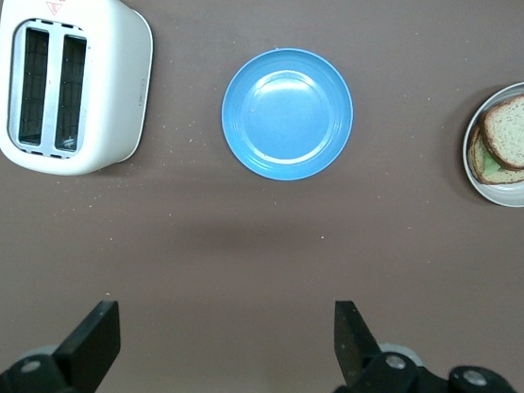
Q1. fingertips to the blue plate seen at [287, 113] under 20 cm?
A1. no

